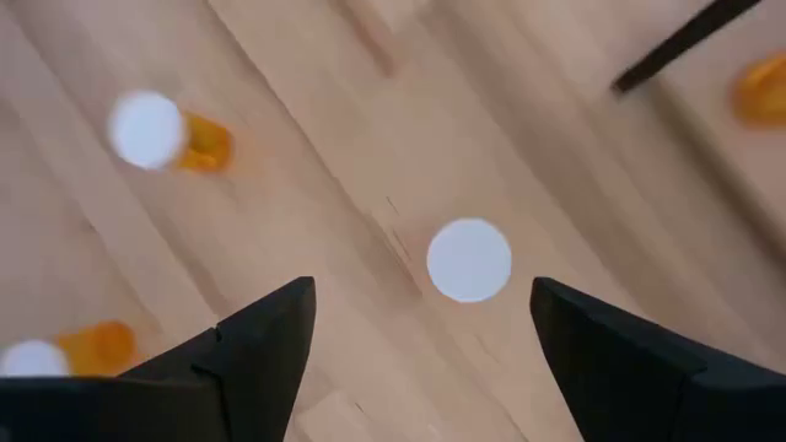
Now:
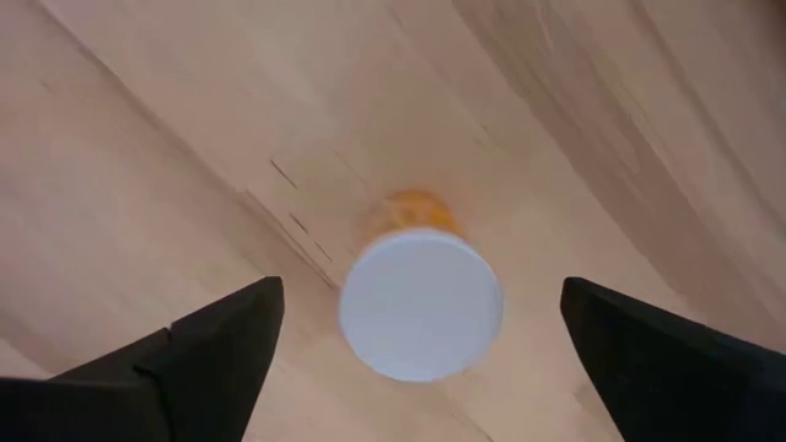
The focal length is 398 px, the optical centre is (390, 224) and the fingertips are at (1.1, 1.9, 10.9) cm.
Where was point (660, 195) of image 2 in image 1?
[628, 238]
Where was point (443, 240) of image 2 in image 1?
[483, 224]
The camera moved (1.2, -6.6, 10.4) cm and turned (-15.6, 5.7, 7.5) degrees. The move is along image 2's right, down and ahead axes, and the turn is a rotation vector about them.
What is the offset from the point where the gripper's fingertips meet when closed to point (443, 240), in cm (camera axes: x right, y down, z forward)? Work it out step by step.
Match in image 1: (483, 224)
Lens distortion: small
Corrected for the turn = (483, 224) rotated by (15.6, -5.7, -7.5) degrees = (437, 104)
Disparity in y = 104 - 240 = -136 px
Pixels from centre = 104 - 224 = -120 px
Depth = (focal length * move down - pixels from centre * move ahead) / disparity = (398 * (-6.6) - (-120) * 10.4) / (-136) = (-2626.8 - (-1248)) / (-136) = -1378.8 / (-136) = 10.1 cm
Right of the camera = (x - centre x) * depth / focal length = (443 - 390) * 10.1 / 398 = 1.3 cm
Down from the camera = (y - centre y) * depth / focal length = (240 - 224) * 10.1 / 398 = 0.4 cm
Offset = (right, down, depth) - fingertips = (1.3, 0.4, 10.1) - (1.1, 1.9, 10.9) = (0.2, -1.5, -0.8) cm
If I closed now, would that point be between the fingertips? maybe
